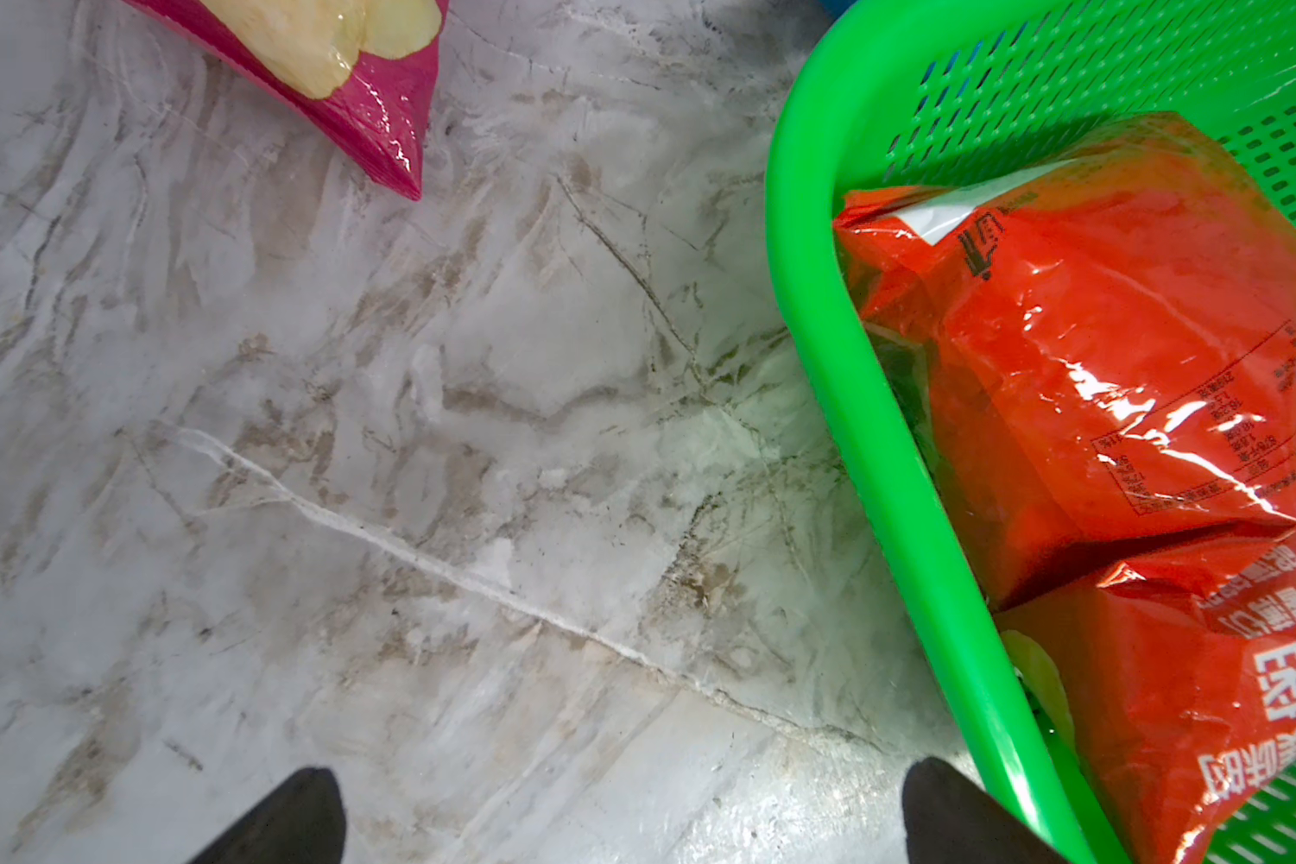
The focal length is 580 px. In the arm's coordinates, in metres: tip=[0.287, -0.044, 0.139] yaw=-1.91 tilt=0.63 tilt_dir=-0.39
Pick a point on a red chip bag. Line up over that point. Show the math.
Red chip bag: pixel (1129, 353)
Spot straight below the gripper: (609, 659)
Offset right in the image ≈ 0.124 m
Offset up in the image ≈ 0.081 m
Image right, in the arm's axes = (cos(yaw), sin(yaw)) = (cos(-1.91), sin(-1.91)) = (-0.333, -0.943)
Image up, in the arm's axes = (-sin(yaw), cos(yaw)) = (0.943, -0.333)
Move = offset right × image right + offset up × image up = 0.124 × (-0.333, -0.943) + 0.081 × (0.943, -0.333) = (0.035, -0.144) m
Target = tip + move = (0.287, -0.044) + (0.035, -0.144) = (0.322, -0.188) m
Length of the move = √(0.035² + (-0.144)²) = 0.148 m
Lined up before moving (within 0.02 m)? 0.148 ≥ 0.02, so no
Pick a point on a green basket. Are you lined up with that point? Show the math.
Green basket: pixel (824, 299)
Spot straight below the gripper: (609, 659)
Offset right in the image ≈ 0.050 m
Offset up in the image ≈ 0.092 m
Image right, in the arm's axes = (cos(yaw), sin(yaw)) = (cos(-1.91), sin(-1.91)) = (-0.333, -0.943)
Image up, in the arm's axes = (-sin(yaw), cos(yaw)) = (0.943, -0.333)
Move = offset right × image right + offset up × image up = 0.050 × (-0.333, -0.943) + 0.092 × (0.943, -0.333) = (0.070, -0.078) m
Target = tip + move = (0.287, -0.044) + (0.070, -0.078) = (0.357, -0.122) m
Length of the move = √(0.070² + (-0.078)²) = 0.105 m
Lined up (within 0.02 m)? 0.105 ≥ 0.02, so no
